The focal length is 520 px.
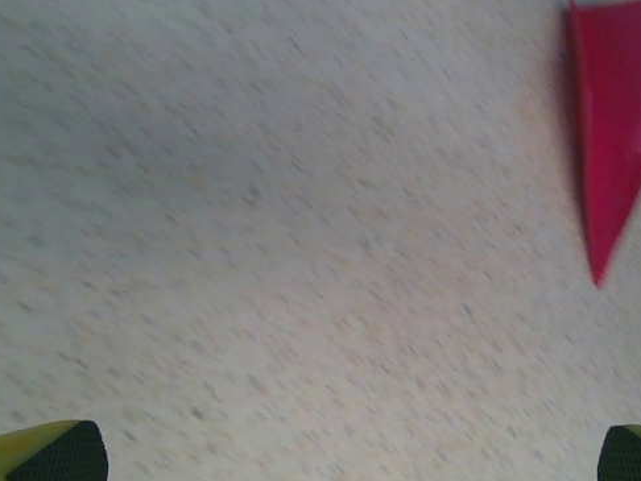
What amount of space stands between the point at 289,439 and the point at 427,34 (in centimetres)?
24.5

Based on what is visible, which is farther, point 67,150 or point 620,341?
point 620,341

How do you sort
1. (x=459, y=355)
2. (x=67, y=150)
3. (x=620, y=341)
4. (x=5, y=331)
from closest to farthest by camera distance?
1. (x=5, y=331)
2. (x=67, y=150)
3. (x=459, y=355)
4. (x=620, y=341)

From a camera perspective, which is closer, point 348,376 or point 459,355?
point 348,376

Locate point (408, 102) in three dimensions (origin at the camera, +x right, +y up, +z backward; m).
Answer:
(0.051, 0.080, -0.299)

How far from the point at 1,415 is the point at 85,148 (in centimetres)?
11.1

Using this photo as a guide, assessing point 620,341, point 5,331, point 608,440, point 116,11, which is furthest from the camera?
point 620,341

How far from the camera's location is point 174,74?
24.7cm

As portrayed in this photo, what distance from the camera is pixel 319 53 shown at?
28.1cm

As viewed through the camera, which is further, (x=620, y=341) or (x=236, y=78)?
(x=620, y=341)

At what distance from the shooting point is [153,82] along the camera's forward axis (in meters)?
0.243

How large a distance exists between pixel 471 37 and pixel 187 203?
215mm

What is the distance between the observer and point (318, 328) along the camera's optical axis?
250mm

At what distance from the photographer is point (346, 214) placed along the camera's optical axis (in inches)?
10.58

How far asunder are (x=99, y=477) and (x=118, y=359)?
0.129 m

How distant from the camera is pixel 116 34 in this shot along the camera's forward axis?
24.0cm

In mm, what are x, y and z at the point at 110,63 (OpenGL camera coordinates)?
(-94, 79, -236)

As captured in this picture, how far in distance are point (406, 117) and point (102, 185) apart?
16.7 centimetres

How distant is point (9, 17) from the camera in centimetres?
22.4

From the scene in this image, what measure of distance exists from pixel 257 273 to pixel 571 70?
278 mm

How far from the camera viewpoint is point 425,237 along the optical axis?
0.285 meters

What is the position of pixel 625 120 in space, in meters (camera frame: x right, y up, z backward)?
(0.192, 0.075, -0.315)

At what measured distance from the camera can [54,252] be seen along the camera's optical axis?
0.212 metres
